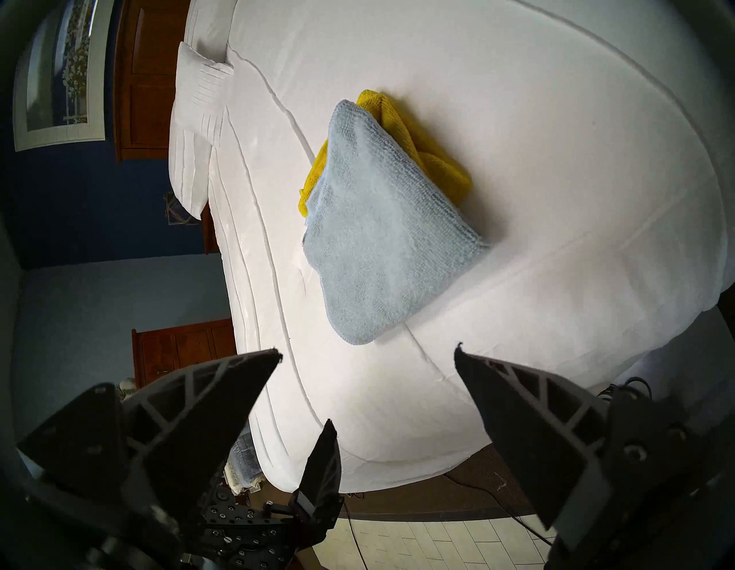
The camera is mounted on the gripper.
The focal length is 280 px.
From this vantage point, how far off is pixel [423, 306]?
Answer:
20.3 cm
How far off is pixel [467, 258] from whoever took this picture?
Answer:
14.7 cm
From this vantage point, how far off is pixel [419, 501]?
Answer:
149.5 cm
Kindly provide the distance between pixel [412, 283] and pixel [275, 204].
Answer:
41.6 cm
